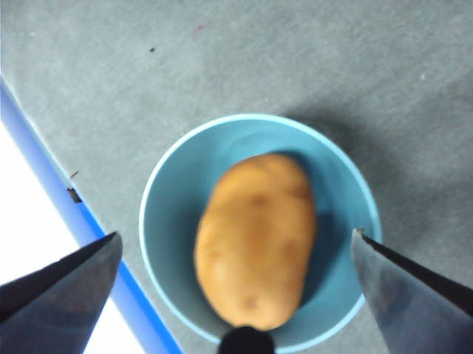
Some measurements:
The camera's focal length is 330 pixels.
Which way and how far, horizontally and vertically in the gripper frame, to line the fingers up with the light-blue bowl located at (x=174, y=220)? 3.9 cm to the left, 2.2 cm down
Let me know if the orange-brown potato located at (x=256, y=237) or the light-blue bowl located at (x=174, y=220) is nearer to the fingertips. The orange-brown potato
